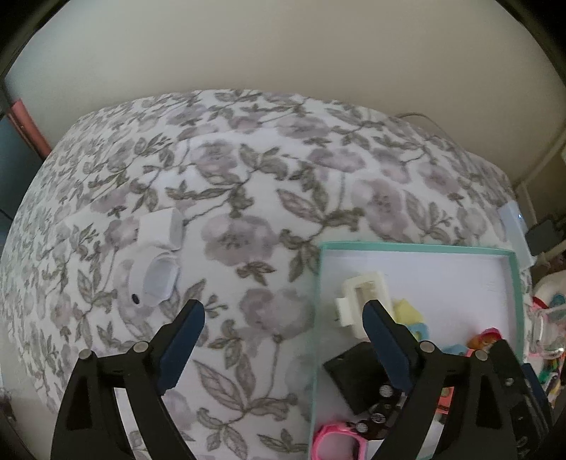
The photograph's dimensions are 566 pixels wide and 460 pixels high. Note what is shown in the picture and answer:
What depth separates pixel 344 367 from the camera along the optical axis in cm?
13.7

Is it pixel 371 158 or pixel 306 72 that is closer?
pixel 371 158

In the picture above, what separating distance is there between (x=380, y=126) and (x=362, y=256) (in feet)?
0.752

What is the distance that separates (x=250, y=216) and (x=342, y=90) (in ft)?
0.987

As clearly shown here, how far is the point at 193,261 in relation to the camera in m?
0.206

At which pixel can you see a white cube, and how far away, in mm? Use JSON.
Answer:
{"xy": [161, 230], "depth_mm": 191}

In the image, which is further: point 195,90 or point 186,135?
point 195,90

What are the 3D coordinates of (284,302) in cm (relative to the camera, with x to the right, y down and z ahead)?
(0.3, 5.3, 19.0)

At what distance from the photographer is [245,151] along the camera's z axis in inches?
10.19

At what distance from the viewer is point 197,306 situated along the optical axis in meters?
0.099

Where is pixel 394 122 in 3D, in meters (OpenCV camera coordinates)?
(0.189, -0.203, 0.291)

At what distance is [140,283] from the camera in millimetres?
153

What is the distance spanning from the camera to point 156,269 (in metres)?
0.167

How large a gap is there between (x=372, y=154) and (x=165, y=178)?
27.6cm

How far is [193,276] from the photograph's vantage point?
0.200 m

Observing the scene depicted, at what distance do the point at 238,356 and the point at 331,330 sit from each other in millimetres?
85

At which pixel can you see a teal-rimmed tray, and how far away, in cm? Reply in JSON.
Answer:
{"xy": [417, 246], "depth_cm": 17.7}

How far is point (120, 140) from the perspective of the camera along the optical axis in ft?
0.987

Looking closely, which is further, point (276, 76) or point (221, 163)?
point (276, 76)
